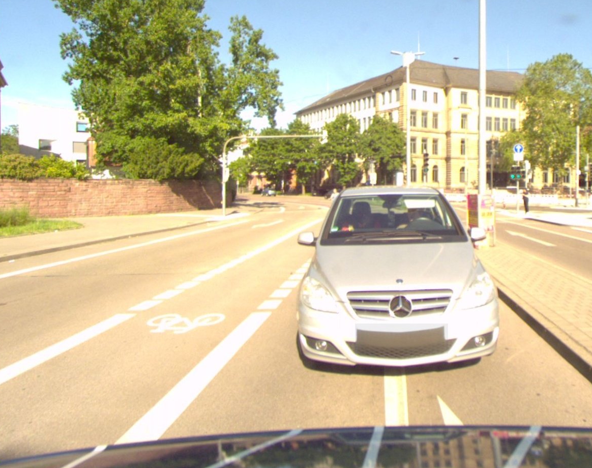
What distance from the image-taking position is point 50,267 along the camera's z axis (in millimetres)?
12440

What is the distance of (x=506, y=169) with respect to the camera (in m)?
68.0

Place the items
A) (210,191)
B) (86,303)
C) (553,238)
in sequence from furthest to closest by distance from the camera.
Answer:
1. (210,191)
2. (553,238)
3. (86,303)

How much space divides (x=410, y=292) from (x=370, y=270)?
491 mm

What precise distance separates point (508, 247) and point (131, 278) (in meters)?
9.18

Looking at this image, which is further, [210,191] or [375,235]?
[210,191]

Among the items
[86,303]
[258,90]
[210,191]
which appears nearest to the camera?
[86,303]

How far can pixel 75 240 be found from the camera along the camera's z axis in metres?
17.5

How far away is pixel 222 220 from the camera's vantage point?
28.6 meters

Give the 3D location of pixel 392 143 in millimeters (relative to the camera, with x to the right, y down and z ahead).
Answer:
(14396, -13008, 64472)

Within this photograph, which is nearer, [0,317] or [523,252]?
[0,317]

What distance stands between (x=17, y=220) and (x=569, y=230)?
2169 cm

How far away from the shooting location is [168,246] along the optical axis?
15852 mm

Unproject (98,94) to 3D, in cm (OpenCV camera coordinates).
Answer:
(-1431, -1067, 3758)

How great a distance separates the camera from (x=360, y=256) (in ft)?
14.2

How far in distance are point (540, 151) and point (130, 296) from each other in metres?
61.5

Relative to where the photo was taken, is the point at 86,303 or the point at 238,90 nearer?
the point at 86,303

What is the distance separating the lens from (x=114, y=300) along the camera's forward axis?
327 inches

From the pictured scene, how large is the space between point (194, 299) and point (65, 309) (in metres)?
1.81

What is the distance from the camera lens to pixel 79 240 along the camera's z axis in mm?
17539

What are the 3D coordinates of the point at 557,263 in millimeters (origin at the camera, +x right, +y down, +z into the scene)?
(5766, 663, 9347)

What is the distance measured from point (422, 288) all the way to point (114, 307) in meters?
5.50

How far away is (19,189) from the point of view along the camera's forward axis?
87.4ft
